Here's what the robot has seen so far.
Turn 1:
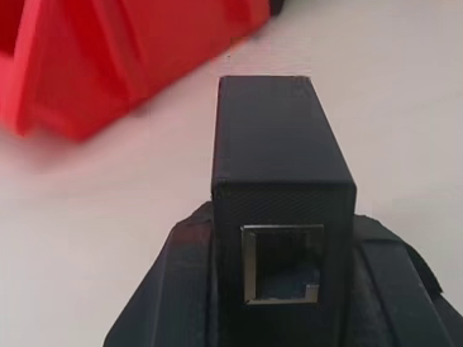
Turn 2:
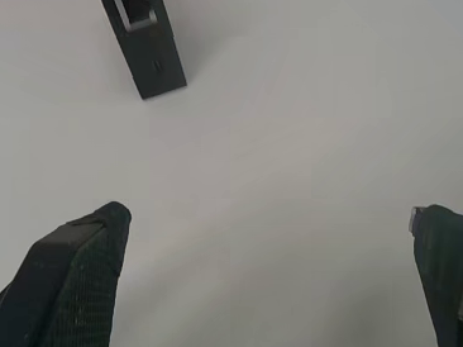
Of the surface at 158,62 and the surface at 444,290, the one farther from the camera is the surface at 158,62.
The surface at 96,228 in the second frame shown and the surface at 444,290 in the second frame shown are 6.0 centimeters apart.
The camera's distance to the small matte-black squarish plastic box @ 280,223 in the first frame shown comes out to 7.0 centimeters.
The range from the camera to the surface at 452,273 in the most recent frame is 8.1 centimeters.
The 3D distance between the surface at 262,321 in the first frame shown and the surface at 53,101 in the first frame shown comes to 17.6 centimeters.
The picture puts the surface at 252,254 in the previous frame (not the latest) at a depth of 7.1 centimeters.
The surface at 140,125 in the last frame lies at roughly 18.7 centimeters from the camera.
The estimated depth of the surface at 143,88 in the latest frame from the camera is 19.0 centimeters.
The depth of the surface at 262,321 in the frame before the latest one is 7.4 centimeters.
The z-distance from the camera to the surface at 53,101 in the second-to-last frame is 22.0 centimeters.
